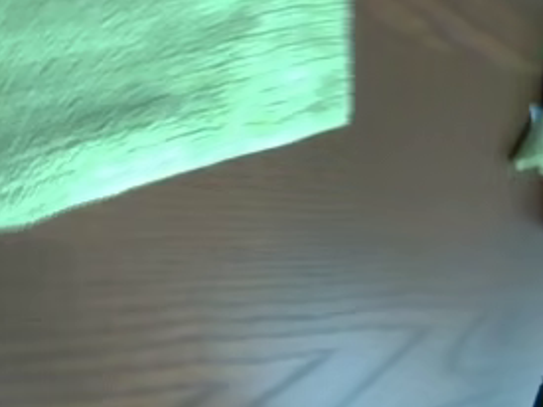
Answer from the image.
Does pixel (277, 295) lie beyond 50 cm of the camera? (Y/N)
N
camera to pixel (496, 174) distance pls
roughly 49.1 cm
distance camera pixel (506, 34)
roughly 45.6 cm
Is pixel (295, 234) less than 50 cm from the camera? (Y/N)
Y
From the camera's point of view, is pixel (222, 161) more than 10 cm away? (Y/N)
Y
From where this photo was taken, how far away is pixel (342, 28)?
roughly 31.1 cm
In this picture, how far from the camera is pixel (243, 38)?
roughly 25.5 cm
